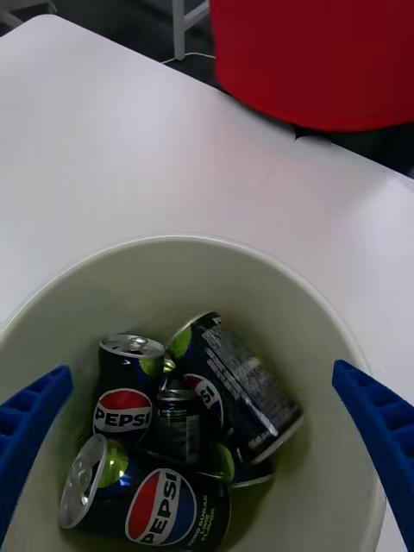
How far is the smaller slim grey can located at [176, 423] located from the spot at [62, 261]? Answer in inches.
Approximately 12 in

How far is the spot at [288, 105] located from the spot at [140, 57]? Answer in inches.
Approximately 12 in

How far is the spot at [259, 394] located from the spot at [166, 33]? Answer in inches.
Approximately 95 in

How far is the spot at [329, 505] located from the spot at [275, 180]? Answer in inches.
Approximately 17 in

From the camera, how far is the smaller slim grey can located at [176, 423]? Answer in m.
Approximately 0.25 m

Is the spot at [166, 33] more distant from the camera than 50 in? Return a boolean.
True

